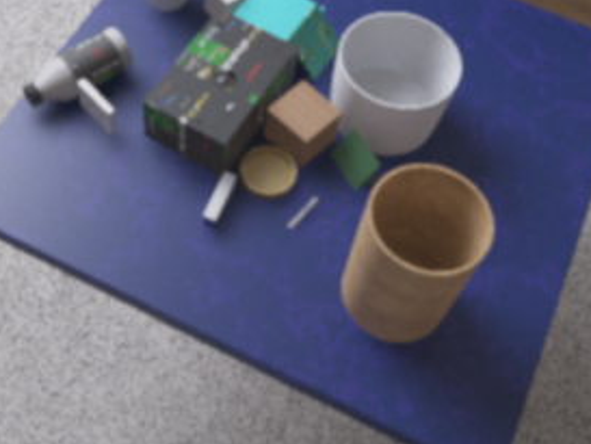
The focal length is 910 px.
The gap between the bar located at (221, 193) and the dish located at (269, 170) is 0.008 m.
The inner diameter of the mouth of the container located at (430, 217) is 0.120 m.
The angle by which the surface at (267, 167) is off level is 1 degree.
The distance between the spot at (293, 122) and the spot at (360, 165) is 0.101 m.
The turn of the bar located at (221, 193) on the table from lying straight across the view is 69 degrees.
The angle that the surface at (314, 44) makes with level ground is 49 degrees.
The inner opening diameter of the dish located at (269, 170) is 0.063 m.
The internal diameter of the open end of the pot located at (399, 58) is 0.146 m.
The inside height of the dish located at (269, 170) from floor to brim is 0.012 m.
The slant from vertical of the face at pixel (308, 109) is 90 degrees.
